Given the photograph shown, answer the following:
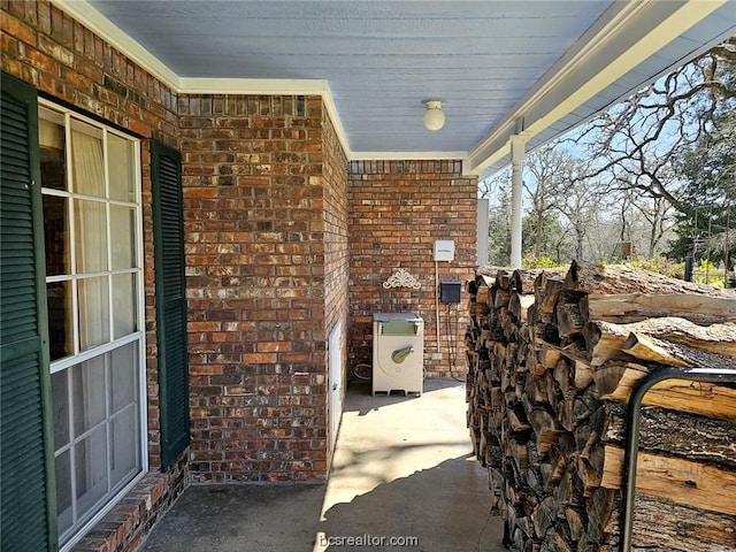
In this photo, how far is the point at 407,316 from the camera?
5336 mm

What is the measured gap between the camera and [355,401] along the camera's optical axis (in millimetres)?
4980

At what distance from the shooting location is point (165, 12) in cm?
208

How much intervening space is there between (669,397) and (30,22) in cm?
256

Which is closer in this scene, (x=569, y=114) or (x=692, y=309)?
(x=692, y=309)

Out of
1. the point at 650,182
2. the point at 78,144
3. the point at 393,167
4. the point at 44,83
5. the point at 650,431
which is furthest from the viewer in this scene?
the point at 650,182

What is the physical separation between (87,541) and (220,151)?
2335 mm

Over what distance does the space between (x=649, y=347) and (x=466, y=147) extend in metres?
4.45

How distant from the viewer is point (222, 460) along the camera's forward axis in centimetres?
323

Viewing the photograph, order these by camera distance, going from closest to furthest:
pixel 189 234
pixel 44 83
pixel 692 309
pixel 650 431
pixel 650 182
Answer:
pixel 650 431
pixel 692 309
pixel 44 83
pixel 189 234
pixel 650 182

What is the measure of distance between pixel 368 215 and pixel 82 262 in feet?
12.7

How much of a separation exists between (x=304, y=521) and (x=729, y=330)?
2.48 m

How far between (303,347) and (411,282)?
2726 millimetres

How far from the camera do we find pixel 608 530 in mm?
1317

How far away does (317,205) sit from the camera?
3.14 m

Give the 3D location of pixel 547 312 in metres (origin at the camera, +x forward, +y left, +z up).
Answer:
(1.83, -0.72, -0.15)

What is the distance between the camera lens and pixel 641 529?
1.26 m

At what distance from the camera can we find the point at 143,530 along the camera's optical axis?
2.56m

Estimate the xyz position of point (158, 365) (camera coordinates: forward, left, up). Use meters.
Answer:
(2.82, 1.30, -0.55)

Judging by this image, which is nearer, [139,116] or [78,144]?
[78,144]

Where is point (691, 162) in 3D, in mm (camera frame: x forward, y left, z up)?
(9508, -6780, 2372)

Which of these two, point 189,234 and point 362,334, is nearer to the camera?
point 189,234

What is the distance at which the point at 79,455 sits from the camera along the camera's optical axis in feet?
7.13
